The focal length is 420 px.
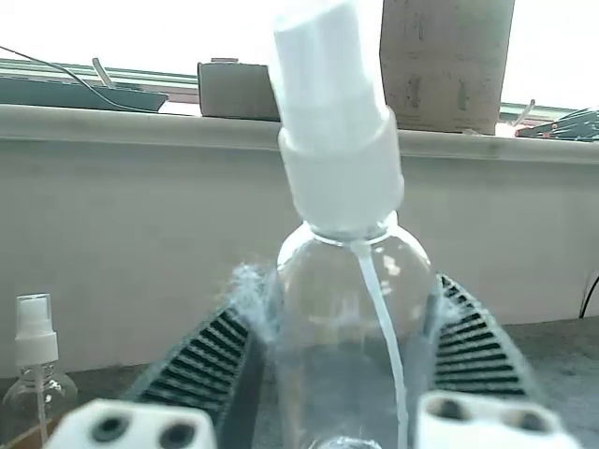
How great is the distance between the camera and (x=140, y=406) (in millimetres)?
79

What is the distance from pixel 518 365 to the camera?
8.6cm

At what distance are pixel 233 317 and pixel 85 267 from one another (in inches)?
15.00

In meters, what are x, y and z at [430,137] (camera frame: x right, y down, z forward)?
(0.151, -0.099, 0.485)

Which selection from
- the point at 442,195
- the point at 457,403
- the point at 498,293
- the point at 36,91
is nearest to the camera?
the point at 457,403

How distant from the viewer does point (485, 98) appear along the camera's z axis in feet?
1.89

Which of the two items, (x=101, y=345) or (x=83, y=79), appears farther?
(x=83, y=79)

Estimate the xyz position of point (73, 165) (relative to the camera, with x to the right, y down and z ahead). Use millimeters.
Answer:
(-220, -57, 414)

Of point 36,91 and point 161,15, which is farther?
point 161,15

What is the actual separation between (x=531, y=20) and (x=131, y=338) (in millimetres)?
1001

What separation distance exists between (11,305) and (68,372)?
9.1cm

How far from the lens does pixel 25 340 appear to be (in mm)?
247

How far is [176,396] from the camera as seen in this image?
0.09m

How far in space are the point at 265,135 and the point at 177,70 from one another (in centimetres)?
46.2

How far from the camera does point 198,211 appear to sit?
0.46 meters

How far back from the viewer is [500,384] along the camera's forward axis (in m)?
0.08

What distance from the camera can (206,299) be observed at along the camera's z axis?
0.48 meters

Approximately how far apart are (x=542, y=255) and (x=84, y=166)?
59.6 cm

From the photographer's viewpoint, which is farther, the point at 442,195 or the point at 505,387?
the point at 442,195

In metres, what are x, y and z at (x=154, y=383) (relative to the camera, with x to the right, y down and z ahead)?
(-0.030, 0.033, 0.087)

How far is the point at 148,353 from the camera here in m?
0.47

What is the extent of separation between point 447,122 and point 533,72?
21.58 inches

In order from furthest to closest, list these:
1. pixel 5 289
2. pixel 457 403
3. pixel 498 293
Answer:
1. pixel 498 293
2. pixel 5 289
3. pixel 457 403
